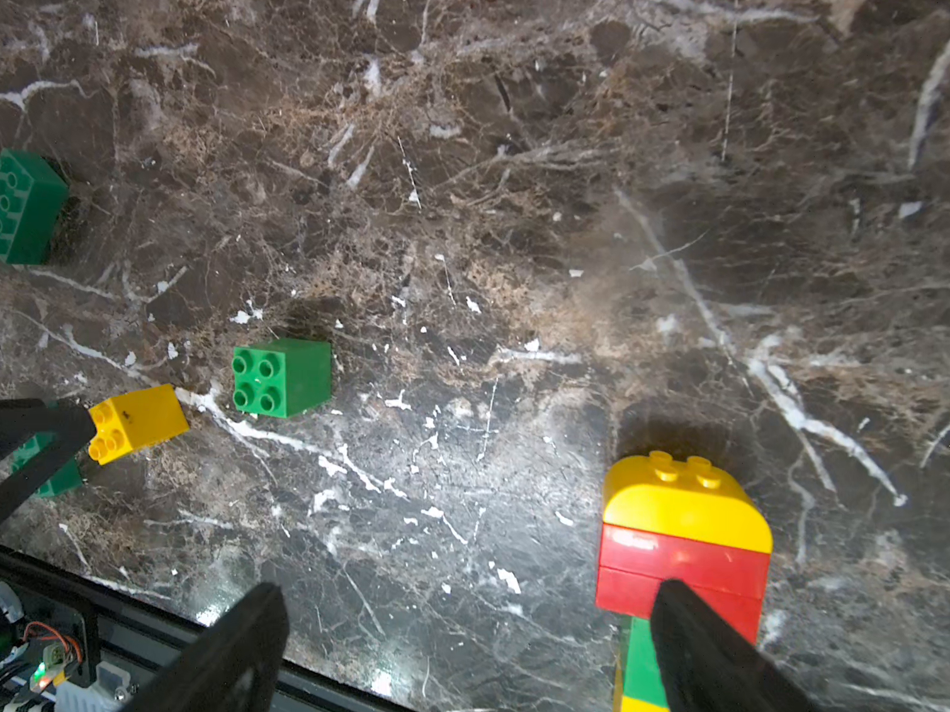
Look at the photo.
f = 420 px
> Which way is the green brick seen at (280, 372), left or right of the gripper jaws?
Left.
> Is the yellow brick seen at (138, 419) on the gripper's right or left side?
Left.
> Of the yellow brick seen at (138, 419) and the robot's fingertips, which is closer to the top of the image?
The yellow brick seen at (138, 419).
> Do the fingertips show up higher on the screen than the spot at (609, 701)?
Yes.
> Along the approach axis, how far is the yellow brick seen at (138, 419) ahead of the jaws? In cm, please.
Around 15.2 cm.
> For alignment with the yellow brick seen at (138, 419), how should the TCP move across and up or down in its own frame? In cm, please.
Left: 20.4 cm, then down: 5.5 cm.
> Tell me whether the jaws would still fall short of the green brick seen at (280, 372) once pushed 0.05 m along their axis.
Yes.
